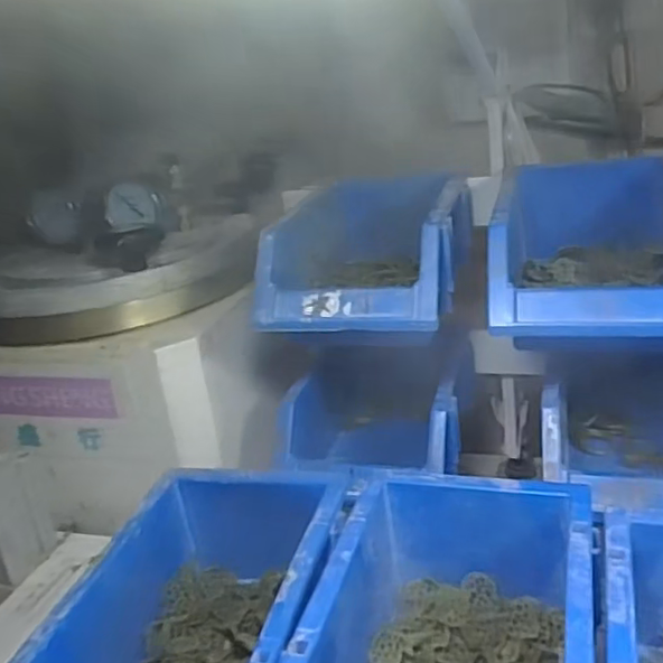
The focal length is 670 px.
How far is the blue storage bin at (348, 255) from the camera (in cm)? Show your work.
Edge pixels: (257, 249), (468, 249)
Physical size ≈ 15.1 cm
Size in the image = 468 − 257 = 211 px
Depth = focal length × physical size / size in the image = 670 × 15.1 / 211 = 47.9 cm
